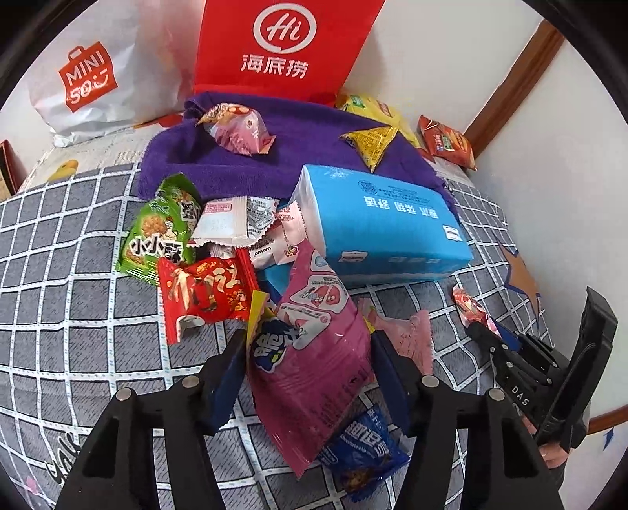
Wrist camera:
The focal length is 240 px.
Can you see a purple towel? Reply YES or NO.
YES
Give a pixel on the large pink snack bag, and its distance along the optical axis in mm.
column 314, row 353, 92 mm
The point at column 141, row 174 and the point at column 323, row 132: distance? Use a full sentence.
From the point at column 141, row 174 to the point at column 323, row 132 it is 258 mm.
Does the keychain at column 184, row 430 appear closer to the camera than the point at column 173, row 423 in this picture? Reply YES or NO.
No keychain in view, so I can't say.
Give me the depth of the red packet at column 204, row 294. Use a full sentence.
Looking through the camera, the red packet at column 204, row 294 is about 130 mm away.
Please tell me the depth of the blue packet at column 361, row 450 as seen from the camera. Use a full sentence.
The range from the camera to the blue packet at column 361, row 450 is 114 mm.
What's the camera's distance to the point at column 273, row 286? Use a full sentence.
The point at column 273, row 286 lies at roughly 178 mm from the camera.
